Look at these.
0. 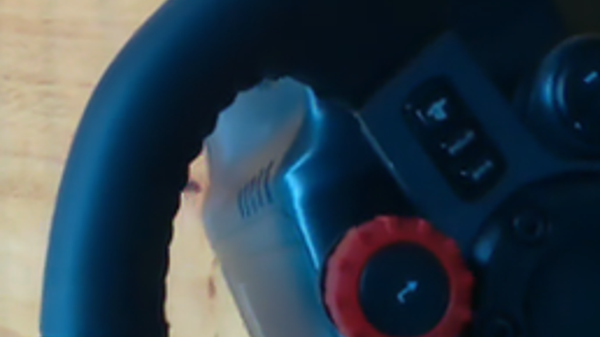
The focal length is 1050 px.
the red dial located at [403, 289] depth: 26.8 cm
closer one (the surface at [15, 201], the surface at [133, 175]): The surface at [133, 175]
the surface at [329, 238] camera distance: 31.0 cm
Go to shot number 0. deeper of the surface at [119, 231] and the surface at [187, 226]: The surface at [187, 226]
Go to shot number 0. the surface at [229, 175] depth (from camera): 40.7 cm
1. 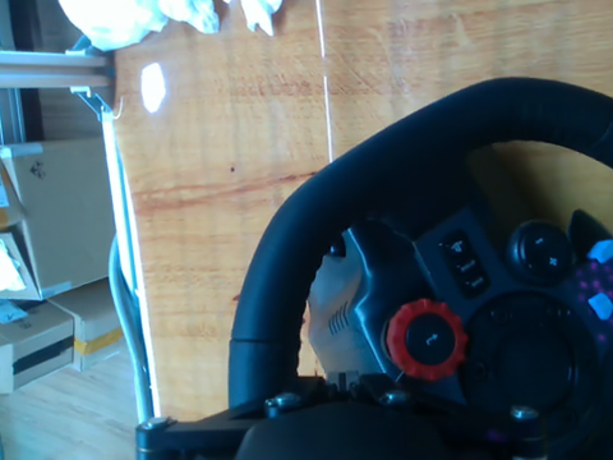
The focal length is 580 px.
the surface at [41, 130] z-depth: 188.4 cm
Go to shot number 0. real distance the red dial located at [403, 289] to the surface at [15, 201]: 39.1 cm
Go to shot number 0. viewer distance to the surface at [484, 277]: 27.1 cm
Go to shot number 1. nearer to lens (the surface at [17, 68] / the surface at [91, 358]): The surface at [17, 68]
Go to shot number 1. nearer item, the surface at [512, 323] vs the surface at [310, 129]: The surface at [512, 323]
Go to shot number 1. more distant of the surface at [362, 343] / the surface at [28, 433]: The surface at [28, 433]
